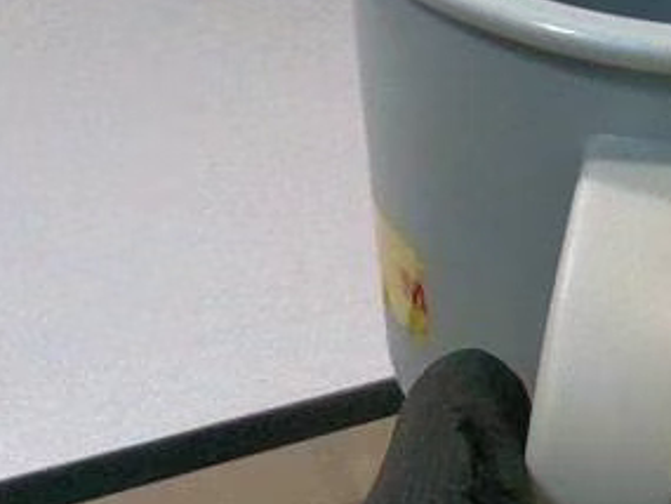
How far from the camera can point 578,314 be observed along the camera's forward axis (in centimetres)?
6.8

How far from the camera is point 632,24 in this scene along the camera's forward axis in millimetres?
74

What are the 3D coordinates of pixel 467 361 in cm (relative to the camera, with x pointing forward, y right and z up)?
(7.4, 1.0, -0.9)

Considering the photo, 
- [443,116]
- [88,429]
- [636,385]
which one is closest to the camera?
[636,385]

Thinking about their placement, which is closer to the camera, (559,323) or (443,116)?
(559,323)

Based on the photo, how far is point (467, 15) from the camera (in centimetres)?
8.2

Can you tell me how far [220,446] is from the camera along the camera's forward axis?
27.4 centimetres

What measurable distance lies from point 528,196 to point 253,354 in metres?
0.218

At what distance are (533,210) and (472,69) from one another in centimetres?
1.6

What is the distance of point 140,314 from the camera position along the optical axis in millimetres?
325

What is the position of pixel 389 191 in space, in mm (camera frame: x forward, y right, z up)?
(114, 7, 7)

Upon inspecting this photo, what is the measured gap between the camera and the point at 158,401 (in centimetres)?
28.9

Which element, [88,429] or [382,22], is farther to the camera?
[88,429]

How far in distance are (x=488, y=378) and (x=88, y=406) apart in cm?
23.4

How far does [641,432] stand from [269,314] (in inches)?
10.23

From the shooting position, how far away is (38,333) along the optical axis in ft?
1.049

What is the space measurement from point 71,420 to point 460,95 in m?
0.220

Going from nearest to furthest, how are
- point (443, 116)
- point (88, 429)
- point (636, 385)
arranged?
1. point (636, 385)
2. point (443, 116)
3. point (88, 429)

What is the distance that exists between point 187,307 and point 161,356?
25 millimetres

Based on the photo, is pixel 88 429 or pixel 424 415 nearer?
pixel 424 415

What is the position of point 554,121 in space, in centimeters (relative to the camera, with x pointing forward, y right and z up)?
(8.5, 2.0, 1.2)

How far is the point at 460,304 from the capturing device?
0.110 m

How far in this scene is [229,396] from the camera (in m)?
0.287
